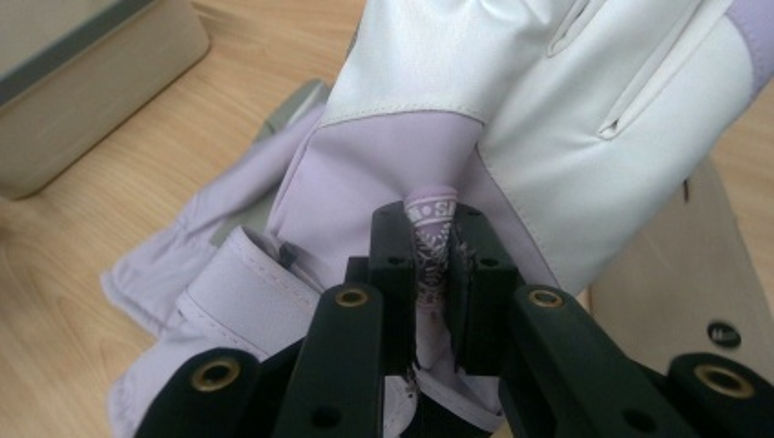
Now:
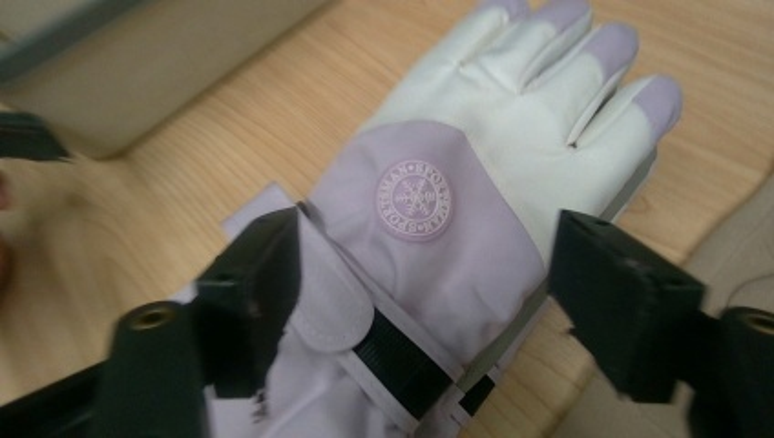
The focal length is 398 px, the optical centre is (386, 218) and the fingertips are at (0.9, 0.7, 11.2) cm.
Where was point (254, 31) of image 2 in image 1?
[135, 88]
